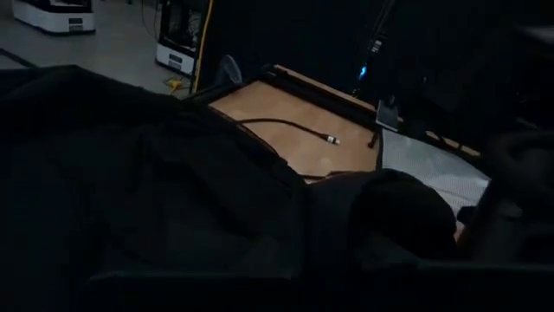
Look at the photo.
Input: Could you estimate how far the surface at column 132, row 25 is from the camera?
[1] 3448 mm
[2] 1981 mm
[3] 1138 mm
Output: 1
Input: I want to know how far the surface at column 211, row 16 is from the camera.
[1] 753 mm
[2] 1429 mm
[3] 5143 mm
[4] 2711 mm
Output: 2
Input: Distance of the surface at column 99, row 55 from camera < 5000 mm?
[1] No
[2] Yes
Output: 2
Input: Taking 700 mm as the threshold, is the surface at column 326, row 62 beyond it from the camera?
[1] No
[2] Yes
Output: 2
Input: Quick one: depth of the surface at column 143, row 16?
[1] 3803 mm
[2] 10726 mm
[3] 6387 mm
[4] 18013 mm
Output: 1
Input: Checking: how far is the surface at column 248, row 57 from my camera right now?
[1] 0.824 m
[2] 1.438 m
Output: 2
